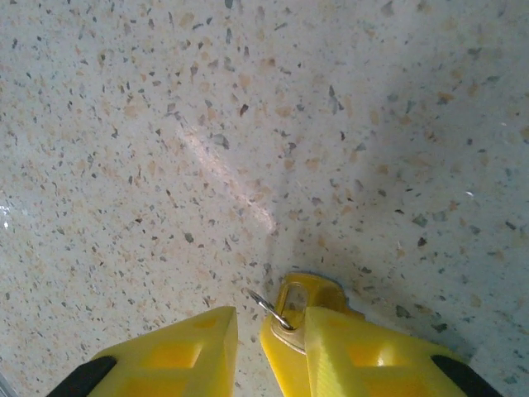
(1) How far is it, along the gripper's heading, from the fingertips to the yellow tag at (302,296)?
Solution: That'd be 0.7 cm.
